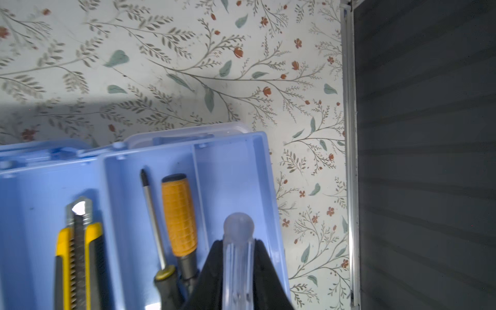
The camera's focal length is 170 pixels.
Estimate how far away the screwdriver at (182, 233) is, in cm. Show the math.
Physical span: about 2.0 cm
Edge pixels: (169, 236), (196, 231)
Span in pixels = sqrt((196 - 169)^2 + (236 - 231)^2) = 27 px
Distance from the camera = focal length * physical span / span in pixels = 170 * 2.0 / 27 = 12.6 cm
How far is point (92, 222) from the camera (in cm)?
15.3
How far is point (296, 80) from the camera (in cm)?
31.0
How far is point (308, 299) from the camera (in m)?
0.298
